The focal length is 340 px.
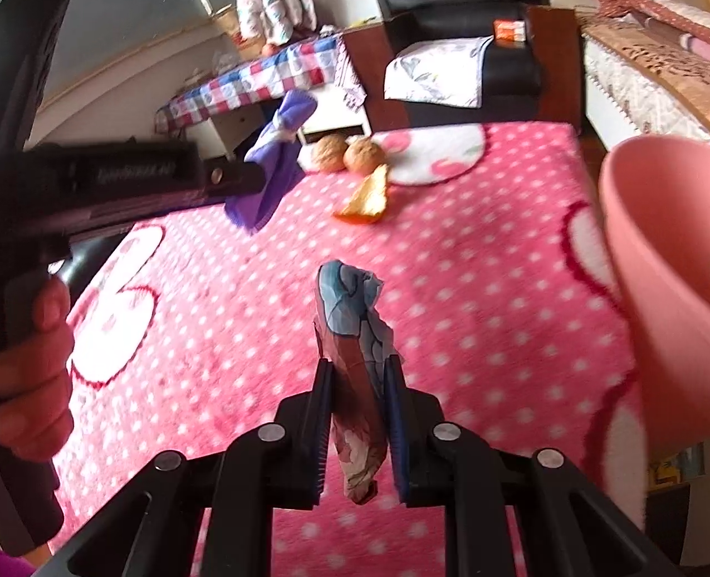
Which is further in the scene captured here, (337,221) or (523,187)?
(337,221)

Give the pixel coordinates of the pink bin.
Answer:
(700,268)

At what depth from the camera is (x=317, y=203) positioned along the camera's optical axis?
293 millimetres

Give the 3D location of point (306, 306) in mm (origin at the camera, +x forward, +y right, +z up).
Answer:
(217, -31, -12)

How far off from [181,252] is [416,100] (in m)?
1.184

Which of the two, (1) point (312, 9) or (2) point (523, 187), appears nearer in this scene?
(2) point (523, 187)

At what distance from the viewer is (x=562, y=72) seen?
2.922 feet

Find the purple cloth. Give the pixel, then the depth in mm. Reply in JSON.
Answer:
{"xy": [273, 162], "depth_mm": 180}

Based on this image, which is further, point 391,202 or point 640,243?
point 391,202

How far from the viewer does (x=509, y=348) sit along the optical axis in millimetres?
153

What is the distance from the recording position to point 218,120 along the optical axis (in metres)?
1.701

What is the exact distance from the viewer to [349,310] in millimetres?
127

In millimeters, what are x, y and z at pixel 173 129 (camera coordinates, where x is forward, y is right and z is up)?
(1719, -1111, 961)

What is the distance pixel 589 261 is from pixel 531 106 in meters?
1.244

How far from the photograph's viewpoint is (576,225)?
17.7 cm

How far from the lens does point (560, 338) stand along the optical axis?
0.143 meters

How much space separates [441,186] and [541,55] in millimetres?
1139

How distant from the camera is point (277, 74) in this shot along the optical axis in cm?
131.4

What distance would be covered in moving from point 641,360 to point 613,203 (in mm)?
94

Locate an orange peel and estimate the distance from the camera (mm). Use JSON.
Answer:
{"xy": [367, 199], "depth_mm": 262}

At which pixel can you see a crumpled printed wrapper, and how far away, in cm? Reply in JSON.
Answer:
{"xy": [349, 324], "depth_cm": 12.4}
